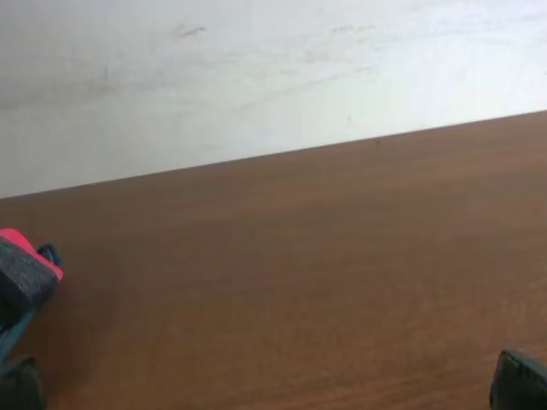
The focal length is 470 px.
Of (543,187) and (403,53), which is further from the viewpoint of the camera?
(403,53)

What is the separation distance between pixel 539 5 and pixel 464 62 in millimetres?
105

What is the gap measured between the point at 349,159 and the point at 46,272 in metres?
0.368

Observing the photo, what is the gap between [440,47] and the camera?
58.4 centimetres

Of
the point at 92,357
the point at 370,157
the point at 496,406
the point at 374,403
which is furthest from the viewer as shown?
the point at 370,157

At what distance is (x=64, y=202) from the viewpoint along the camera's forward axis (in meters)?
0.588

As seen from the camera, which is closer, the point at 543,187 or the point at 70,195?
the point at 543,187

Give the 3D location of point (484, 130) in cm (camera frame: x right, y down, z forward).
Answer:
(27.5, -9.7, 60.4)

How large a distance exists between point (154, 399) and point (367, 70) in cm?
45.9

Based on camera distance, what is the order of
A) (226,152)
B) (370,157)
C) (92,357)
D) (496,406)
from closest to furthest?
(496,406) → (92,357) → (370,157) → (226,152)

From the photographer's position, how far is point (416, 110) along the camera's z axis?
621mm

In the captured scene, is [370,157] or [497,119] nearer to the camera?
[370,157]

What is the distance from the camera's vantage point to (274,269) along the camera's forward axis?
407mm

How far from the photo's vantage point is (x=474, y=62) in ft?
1.956

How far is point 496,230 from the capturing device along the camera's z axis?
1.354ft

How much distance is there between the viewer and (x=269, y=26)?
1.816ft

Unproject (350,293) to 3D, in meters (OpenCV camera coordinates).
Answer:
(0.061, 0.070, 0.366)

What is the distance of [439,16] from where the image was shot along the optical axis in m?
0.565

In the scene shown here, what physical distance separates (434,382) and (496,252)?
0.497 feet

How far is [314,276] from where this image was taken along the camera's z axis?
39.2cm

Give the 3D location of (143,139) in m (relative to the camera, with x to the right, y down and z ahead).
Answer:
(-0.170, -0.086, 0.606)

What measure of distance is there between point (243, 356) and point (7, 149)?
0.458m

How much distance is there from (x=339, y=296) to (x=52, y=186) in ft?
1.473
